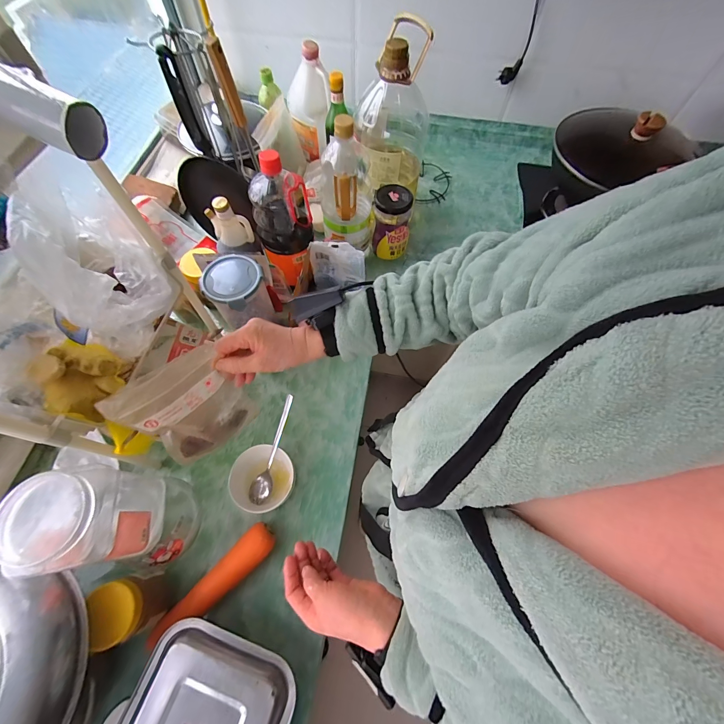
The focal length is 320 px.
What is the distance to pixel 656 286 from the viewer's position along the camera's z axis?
0.15m

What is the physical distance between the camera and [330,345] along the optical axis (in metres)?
0.42

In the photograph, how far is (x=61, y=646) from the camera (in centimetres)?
39.1

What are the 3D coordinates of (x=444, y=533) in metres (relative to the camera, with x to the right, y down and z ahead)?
(0.055, 0.114, 0.213)

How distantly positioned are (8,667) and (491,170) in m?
1.35

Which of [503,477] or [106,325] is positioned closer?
[503,477]

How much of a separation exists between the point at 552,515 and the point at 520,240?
231 mm

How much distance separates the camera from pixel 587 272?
176 mm

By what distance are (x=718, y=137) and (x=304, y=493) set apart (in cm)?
145.8

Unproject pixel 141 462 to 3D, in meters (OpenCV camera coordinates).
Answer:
(-0.390, 0.178, 0.567)

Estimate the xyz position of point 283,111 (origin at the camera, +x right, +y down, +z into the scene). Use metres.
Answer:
(-0.191, -0.613, 0.785)

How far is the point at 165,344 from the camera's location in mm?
614

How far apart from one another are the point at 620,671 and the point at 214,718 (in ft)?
1.62

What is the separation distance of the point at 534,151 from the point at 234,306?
3.475 ft

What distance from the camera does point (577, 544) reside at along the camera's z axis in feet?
0.52

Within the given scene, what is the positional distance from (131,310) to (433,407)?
408 millimetres

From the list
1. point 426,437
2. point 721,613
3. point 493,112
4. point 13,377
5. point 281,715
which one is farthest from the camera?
point 493,112

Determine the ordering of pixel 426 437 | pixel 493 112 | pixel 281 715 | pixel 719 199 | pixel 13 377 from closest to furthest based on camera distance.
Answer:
pixel 719 199, pixel 426 437, pixel 13 377, pixel 281 715, pixel 493 112

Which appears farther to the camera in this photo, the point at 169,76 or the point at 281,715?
the point at 169,76

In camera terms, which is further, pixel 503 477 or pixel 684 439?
pixel 503 477

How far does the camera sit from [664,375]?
116mm

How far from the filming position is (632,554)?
0.14 meters

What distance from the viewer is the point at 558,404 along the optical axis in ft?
0.46
